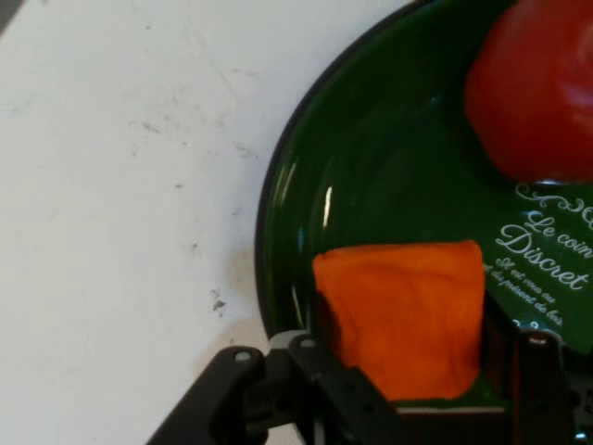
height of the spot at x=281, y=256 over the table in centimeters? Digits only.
2.1

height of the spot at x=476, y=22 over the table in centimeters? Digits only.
2.3

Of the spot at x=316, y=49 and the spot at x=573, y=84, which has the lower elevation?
spot at x=316, y=49

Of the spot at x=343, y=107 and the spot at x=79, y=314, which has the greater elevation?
spot at x=343, y=107

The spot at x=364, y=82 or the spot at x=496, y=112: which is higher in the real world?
spot at x=496, y=112

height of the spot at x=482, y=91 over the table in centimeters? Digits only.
4.3

